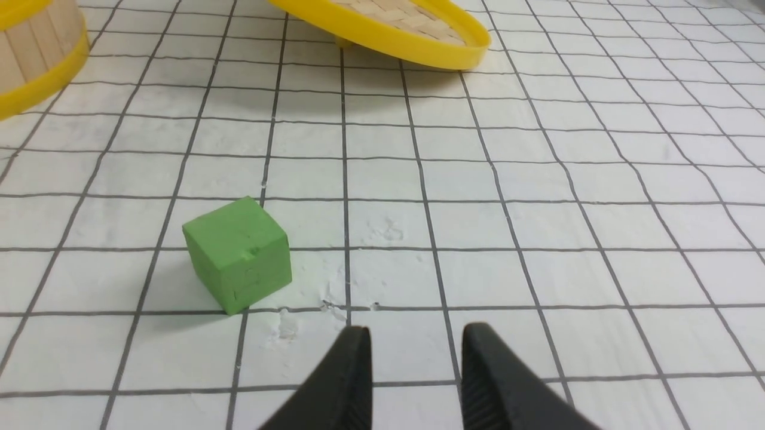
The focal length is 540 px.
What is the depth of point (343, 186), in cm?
32.5
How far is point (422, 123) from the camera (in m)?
0.382
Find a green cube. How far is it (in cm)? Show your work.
Location: (237, 243)
Endpoints: (218, 209), (263, 297)
Apparent size = sqrt((263 - 218)^2 + (297 - 209)^2) = 99 px
Physical size ≈ 4.6 cm
Distance = focal length * physical size / apparent size = 540 * 4.6 / 99 = 25.1 cm
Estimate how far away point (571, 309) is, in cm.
27.2
